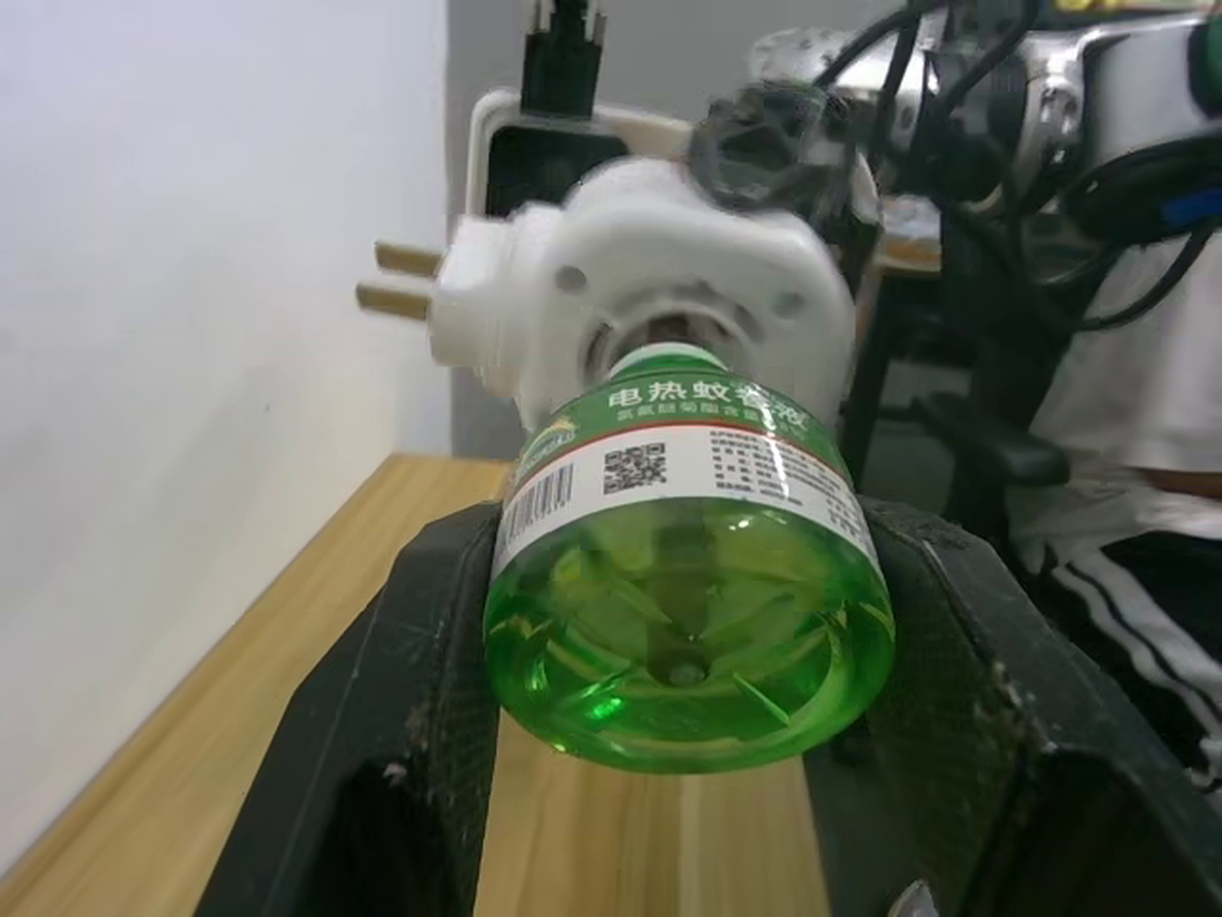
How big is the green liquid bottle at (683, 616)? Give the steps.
Real size ≈ 4.5 cm
Endpoints: (608, 383), (732, 769)
Size in pixels = √((732 - 608)² + (769 - 383)²) = 405 px
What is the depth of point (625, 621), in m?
0.077
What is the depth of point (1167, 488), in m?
0.825
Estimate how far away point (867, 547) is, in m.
0.075
